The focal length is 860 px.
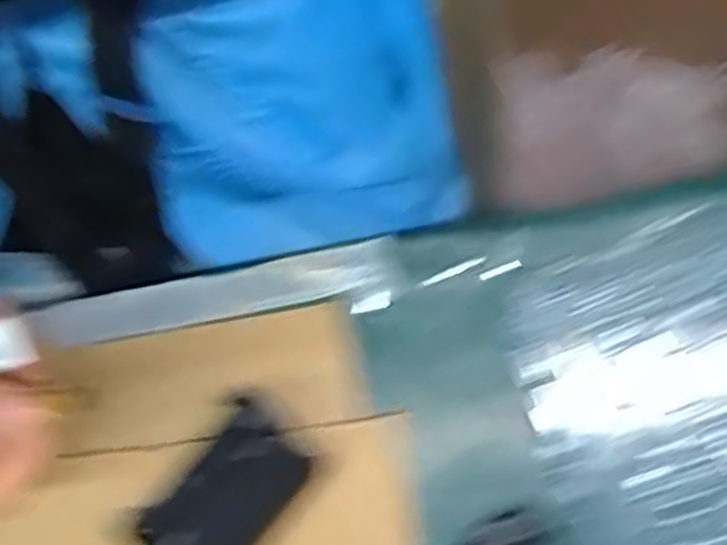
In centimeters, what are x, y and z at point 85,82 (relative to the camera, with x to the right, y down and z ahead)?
(-14.4, -9.8, 43.0)

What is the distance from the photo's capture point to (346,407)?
34.8 cm

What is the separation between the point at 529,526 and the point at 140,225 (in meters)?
0.266

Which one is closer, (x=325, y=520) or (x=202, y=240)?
(x=325, y=520)

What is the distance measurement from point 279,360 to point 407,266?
64 millimetres

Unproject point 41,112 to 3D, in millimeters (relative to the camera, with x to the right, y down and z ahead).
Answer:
(-167, -83, 432)

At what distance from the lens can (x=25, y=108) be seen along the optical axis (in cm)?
42.7

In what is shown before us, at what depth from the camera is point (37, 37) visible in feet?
1.307

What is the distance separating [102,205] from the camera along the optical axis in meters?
0.469

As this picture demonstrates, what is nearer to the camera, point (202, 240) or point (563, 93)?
point (202, 240)

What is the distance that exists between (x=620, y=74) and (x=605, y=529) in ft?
2.284

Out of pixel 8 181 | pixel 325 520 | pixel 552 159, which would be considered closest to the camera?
pixel 325 520

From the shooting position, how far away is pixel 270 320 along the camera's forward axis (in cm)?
35.6

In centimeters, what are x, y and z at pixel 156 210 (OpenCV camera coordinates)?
(-11.7, -3.5, 47.7)

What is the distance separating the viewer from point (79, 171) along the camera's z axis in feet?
1.495

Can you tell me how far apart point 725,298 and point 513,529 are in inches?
4.79

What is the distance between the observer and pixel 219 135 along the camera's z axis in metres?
0.454

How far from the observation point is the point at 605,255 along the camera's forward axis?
0.350 meters

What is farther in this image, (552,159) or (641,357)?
(552,159)

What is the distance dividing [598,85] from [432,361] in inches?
26.21

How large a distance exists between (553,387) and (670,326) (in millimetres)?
52

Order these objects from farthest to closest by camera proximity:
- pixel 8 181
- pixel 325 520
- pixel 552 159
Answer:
pixel 552 159 > pixel 8 181 > pixel 325 520

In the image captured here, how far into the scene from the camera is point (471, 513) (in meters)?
0.342
